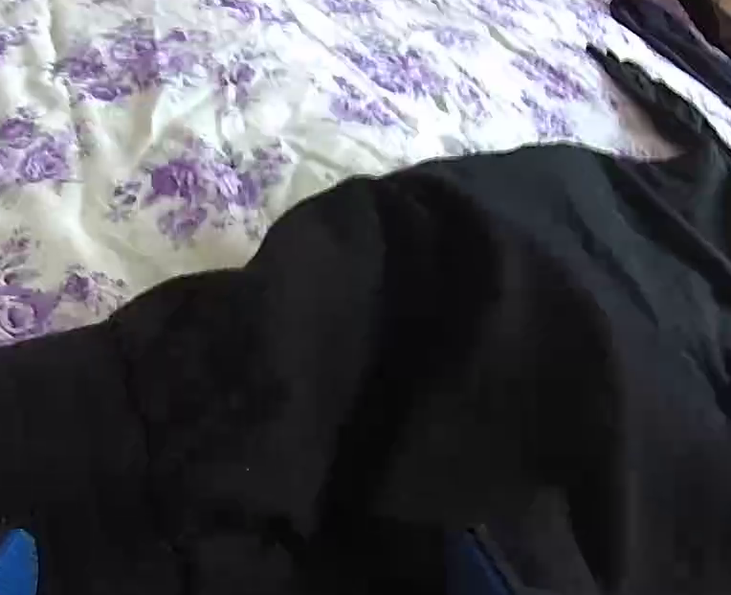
Find the distance between the black fabric pants at pixel (437, 441) and the camera. Report lengths in centimetres.
=> 14.1 centimeters.
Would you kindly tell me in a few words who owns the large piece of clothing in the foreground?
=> Can't tell from the photo.
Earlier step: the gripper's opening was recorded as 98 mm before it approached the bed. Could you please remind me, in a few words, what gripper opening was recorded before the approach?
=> It was 98 mm.
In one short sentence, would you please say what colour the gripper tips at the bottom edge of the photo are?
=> The gripper tips are blue.
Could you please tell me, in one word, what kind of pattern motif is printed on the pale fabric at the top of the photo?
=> Flowers
Which of the two, pixel (219, 473) or pixel (397, 447), is further from the camera?
=> Pixel (397, 447).
